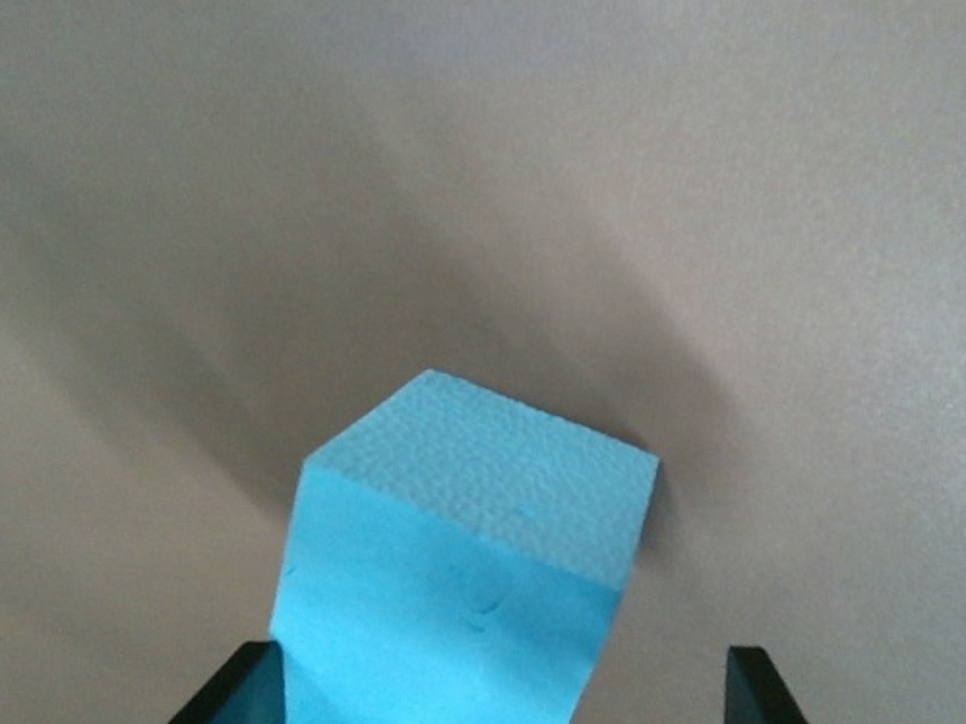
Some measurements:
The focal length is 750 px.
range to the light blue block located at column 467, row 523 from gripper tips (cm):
5.7
